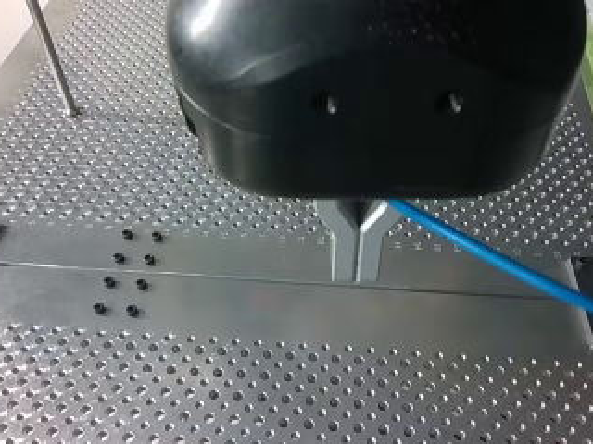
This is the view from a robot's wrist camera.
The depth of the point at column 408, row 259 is 56.0 centimetres.
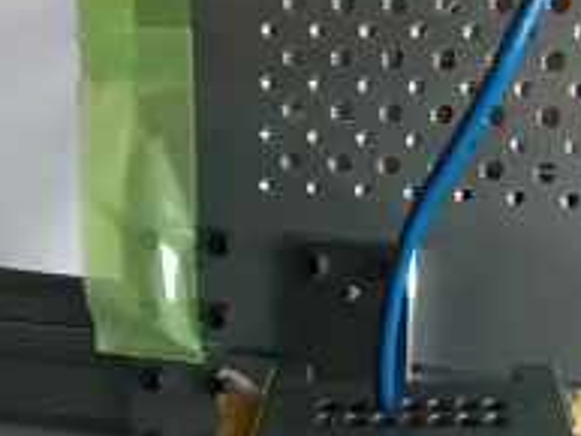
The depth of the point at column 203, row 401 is 38.8 centimetres.
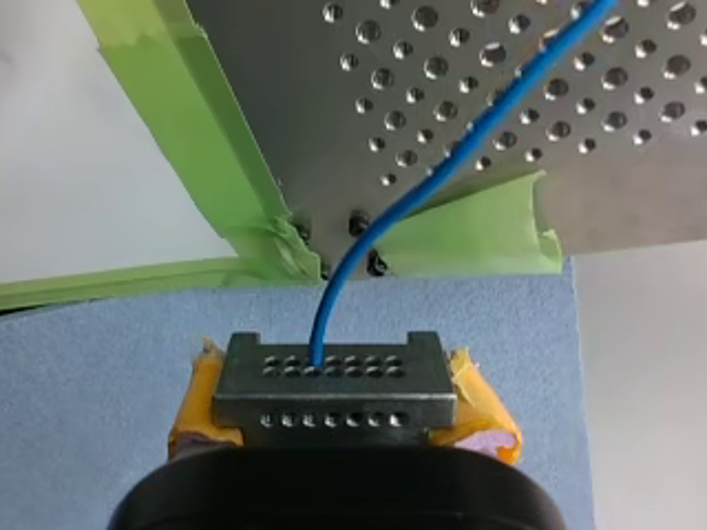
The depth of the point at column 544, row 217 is 30.5 centimetres.
